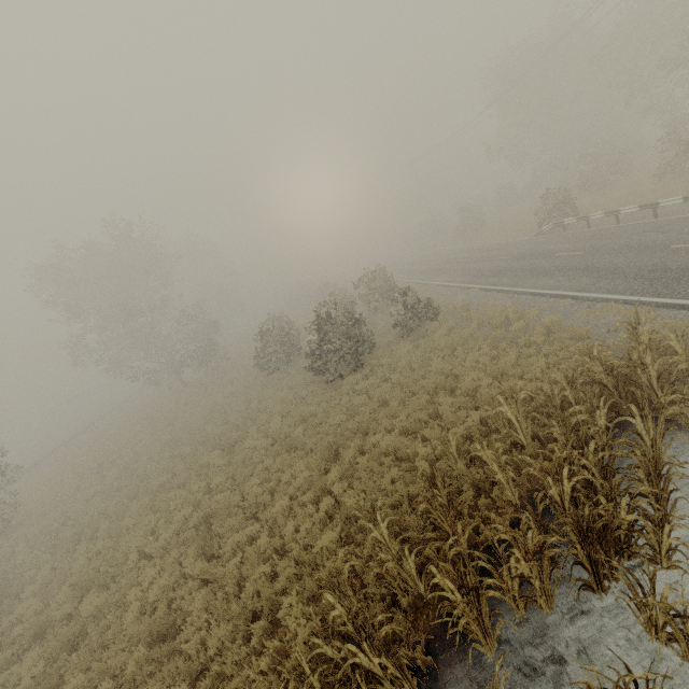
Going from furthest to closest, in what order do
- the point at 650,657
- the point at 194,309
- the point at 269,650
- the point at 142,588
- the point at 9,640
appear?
the point at 194,309, the point at 9,640, the point at 142,588, the point at 269,650, the point at 650,657

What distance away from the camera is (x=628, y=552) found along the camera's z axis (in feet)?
17.0

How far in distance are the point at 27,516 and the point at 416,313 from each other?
2733cm

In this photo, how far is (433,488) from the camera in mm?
6969

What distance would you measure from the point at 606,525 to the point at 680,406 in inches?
136

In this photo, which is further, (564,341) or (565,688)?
(564,341)

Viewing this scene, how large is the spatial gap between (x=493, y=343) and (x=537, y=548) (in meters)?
9.85

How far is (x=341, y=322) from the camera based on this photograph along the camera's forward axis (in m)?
17.0

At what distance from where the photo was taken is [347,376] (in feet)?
53.9

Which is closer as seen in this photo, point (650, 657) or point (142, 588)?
point (650, 657)

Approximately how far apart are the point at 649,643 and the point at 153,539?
1354 cm

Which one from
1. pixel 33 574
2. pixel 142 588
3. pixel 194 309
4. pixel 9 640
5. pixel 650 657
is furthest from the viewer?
pixel 194 309

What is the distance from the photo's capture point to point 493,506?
723cm

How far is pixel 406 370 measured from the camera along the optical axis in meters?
15.0

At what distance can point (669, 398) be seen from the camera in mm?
5707

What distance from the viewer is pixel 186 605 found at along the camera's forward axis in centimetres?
827

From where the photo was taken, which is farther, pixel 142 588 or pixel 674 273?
pixel 674 273

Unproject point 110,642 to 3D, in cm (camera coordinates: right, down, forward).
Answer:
(-579, 736, 852)

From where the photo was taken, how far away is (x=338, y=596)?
5410 mm
